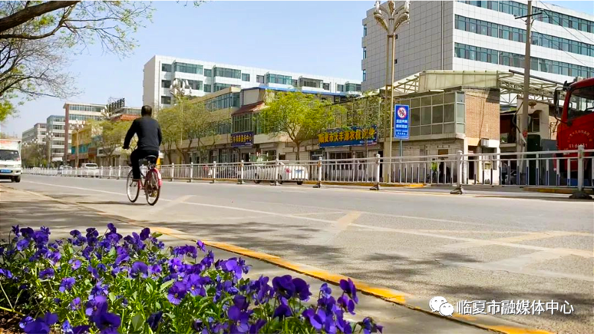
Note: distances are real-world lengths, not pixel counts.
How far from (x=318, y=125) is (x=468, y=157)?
28425 millimetres

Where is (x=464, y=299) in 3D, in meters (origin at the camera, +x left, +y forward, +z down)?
(-1.04, 3.09, 0.82)

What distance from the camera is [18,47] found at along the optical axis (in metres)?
20.7

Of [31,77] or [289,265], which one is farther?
[31,77]

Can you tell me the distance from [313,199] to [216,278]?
379 inches

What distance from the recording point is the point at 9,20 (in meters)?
6.09

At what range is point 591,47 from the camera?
58.2 meters

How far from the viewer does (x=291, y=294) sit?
1719 mm

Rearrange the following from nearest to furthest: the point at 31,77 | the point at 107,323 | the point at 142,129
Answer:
1. the point at 107,323
2. the point at 142,129
3. the point at 31,77

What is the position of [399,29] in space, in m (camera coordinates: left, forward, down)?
(-11.74, 57.03, -15.75)

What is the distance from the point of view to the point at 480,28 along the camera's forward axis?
51125 mm

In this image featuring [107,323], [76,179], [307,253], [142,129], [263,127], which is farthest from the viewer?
[263,127]

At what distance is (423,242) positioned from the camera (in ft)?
17.6

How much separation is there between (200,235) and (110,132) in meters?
72.6

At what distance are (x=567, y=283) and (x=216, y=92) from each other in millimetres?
62815

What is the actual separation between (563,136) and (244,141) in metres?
43.6

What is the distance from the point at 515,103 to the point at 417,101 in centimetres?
1437

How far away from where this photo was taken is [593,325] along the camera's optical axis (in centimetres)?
260

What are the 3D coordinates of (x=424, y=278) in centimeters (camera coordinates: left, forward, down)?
(-94, 365, 82)

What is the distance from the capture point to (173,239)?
504 centimetres

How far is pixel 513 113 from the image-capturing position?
40531mm

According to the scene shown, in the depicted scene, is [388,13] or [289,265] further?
[388,13]
